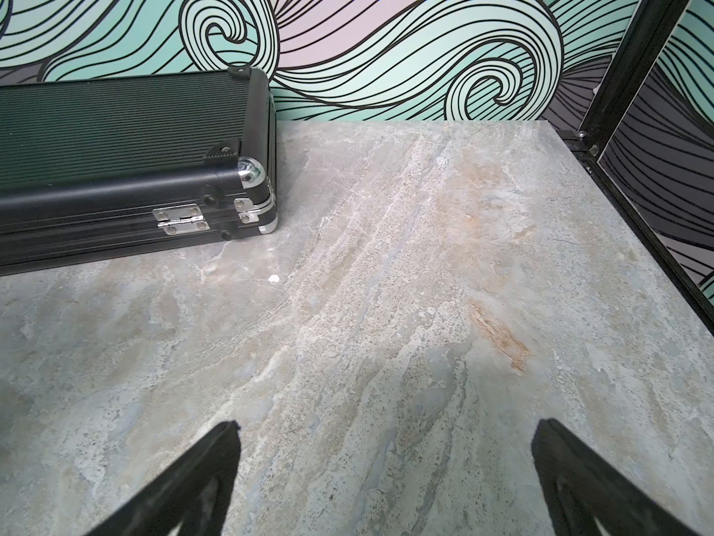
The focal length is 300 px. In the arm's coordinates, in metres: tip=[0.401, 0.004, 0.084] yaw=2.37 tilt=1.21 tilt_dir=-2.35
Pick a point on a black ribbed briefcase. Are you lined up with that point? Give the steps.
Black ribbed briefcase: at (91, 170)
Where the gripper would land, going straight down: (375, 486)
Error right in the image: about -0.208 m
Error up in the image: about 0.161 m
Image right, in the arm's axes = (cos(yaw), sin(yaw)) = (cos(2.37), sin(2.37)) = (-0.717, 0.697)
Image up, in the arm's axes = (-sin(yaw), cos(yaw)) = (-0.697, -0.717)
Move = error right * image right + error up * image up = -0.208 * (-0.717, 0.697) + 0.161 * (-0.697, -0.717) = (0.037, -0.260) m
Goal = tip + move = (0.401, 0.004) + (0.037, -0.260) = (0.438, -0.256) m
Distance to move = sqrt(0.037^2 + (-0.260)^2) = 0.263 m
Lined up (within 0.02 m)? 0.263 >= 0.02, so no
